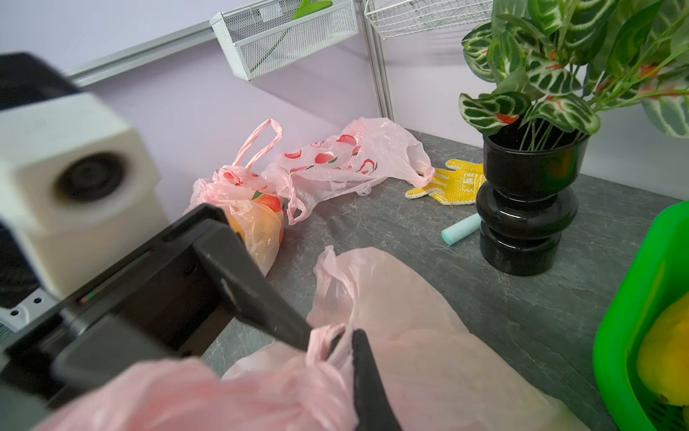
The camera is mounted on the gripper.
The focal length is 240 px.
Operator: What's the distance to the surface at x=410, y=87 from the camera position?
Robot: 0.689 m
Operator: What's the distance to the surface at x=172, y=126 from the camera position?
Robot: 0.538 m
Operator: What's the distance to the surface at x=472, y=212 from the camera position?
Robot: 0.434 m
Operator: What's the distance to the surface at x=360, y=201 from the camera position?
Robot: 0.556 m
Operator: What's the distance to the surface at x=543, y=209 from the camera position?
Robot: 0.273 m
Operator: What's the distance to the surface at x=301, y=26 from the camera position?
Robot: 0.469 m
